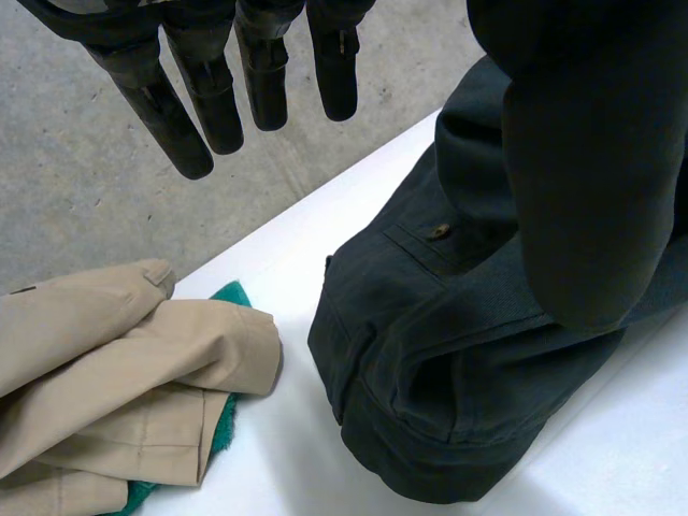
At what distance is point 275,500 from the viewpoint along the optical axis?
225mm

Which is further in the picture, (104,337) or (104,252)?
(104,252)

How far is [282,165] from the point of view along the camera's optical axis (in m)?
0.649

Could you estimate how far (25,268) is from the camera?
534mm

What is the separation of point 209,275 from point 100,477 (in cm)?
35.1

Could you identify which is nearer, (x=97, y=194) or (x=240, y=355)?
(x=240, y=355)

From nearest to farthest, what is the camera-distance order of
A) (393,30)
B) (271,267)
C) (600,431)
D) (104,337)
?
(600,431), (104,337), (271,267), (393,30)

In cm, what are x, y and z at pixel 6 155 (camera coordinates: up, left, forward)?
(12.7, 40.2, 49.8)

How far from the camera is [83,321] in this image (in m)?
0.273

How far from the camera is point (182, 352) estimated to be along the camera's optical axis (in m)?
0.276

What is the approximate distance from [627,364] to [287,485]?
183 millimetres

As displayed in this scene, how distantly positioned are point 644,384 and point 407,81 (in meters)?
0.638

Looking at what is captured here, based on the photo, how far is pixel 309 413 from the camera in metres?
0.268

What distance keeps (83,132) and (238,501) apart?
1.623 ft

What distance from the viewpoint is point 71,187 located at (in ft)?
1.750

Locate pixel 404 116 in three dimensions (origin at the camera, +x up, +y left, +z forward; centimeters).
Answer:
(25.0, -10.3, 72.5)

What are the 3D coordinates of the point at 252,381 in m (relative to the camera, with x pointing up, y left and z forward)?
(-0.083, 0.064, 0.292)

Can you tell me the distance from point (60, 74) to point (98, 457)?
0.471 m

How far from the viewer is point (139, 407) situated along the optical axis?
253mm

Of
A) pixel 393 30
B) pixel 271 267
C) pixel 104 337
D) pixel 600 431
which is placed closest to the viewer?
pixel 600 431

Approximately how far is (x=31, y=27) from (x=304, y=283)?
0.436 meters

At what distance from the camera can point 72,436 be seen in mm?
238

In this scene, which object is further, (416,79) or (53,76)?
(416,79)
